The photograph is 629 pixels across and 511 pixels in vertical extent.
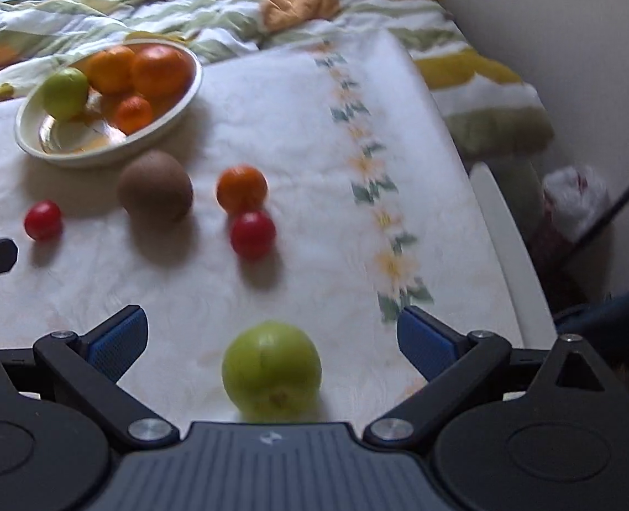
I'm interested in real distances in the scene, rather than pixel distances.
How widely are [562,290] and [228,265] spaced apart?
2.420 ft

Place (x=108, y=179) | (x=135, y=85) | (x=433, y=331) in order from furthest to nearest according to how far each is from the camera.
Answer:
(x=135, y=85) > (x=108, y=179) > (x=433, y=331)

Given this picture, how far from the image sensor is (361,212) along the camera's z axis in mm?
307

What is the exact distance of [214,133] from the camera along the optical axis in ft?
1.148

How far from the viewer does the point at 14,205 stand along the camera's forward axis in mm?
297

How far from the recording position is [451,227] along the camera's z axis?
29.2 cm

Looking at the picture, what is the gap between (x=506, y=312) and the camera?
0.821ft

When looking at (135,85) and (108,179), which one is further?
(135,85)

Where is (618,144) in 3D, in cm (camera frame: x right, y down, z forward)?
(57.4, -18.3, 59.2)

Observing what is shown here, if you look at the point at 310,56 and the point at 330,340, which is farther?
the point at 310,56

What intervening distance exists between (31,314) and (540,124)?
0.674 meters

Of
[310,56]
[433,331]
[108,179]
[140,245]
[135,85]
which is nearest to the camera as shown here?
[433,331]

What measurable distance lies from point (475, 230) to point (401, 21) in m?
0.749

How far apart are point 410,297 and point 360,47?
31.3 cm

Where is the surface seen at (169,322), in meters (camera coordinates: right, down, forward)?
(-0.091, 0.044, 0.252)

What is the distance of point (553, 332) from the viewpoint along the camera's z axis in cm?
21.3

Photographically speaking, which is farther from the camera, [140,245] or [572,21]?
[572,21]

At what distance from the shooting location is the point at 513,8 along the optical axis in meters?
0.797

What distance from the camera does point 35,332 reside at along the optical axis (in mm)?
237

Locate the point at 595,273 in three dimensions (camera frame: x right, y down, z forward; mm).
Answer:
(580, 53, 707)

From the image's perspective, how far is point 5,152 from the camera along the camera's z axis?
0.335m

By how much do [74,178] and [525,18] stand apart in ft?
3.198

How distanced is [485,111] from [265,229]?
0.440 meters
